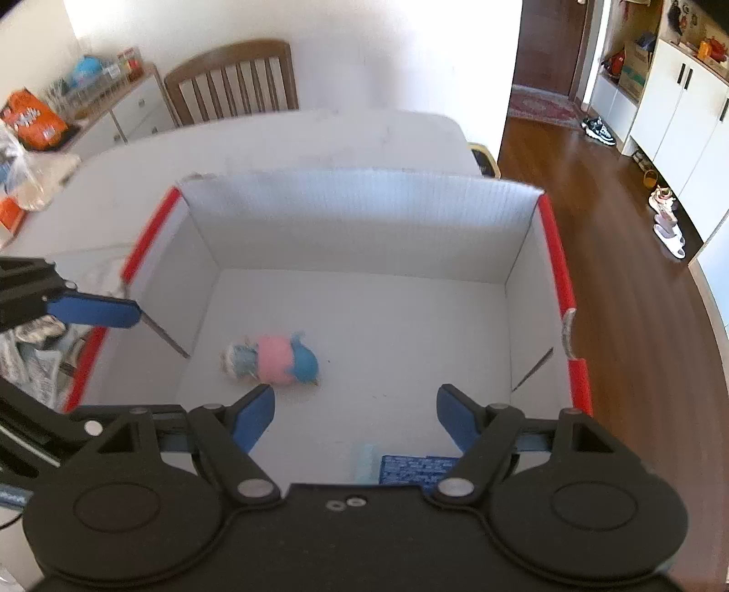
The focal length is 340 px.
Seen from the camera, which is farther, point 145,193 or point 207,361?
point 145,193

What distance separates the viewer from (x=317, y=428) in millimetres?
222

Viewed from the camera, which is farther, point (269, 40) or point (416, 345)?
point (269, 40)

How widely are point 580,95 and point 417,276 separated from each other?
109.65 inches

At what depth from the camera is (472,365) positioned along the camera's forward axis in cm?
23.6

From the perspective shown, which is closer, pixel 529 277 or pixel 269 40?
pixel 529 277

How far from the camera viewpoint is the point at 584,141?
1714 mm

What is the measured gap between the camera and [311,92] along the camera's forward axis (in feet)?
3.102

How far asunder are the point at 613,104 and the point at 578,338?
1.890 meters

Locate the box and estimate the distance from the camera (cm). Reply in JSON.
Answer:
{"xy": [365, 219], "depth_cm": 23.1}

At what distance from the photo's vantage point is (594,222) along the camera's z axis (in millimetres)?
1309

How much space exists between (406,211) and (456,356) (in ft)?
0.357

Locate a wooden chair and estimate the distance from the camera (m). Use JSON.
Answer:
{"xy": [233, 82], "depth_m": 0.851}

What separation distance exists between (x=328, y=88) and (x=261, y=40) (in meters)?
0.287

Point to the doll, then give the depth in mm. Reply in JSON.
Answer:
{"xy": [274, 358], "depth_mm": 221}

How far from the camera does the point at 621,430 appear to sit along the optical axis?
83.4cm

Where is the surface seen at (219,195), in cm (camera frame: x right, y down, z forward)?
(-10.0, -8.7, 22.2)

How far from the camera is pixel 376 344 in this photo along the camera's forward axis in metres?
0.250

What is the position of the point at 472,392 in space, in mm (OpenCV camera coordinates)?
(80, 54, 227)

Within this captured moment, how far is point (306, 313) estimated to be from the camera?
0.266 metres

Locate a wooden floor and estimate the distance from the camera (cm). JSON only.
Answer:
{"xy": [615, 273], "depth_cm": 115.3}

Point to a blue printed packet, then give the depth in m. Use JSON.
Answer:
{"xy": [410, 469], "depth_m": 0.179}
